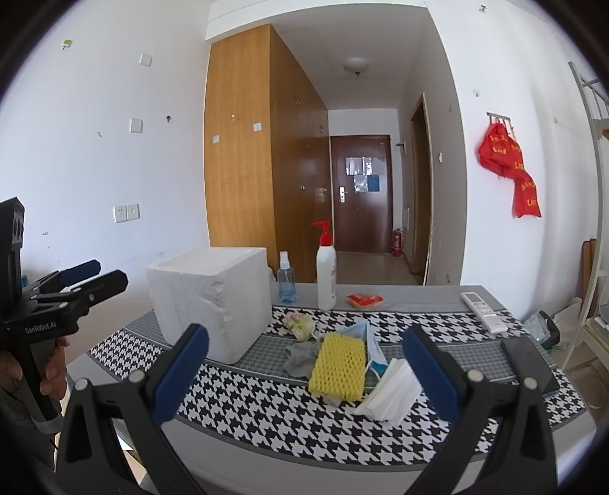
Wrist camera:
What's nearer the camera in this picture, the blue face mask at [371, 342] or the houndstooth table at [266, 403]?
houndstooth table
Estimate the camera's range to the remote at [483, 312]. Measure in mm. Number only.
392
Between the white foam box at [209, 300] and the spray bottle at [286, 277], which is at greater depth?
spray bottle
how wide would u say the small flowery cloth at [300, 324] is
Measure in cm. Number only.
4.7
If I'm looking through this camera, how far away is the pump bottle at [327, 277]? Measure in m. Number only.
0.501
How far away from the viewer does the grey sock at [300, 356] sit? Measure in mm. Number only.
348
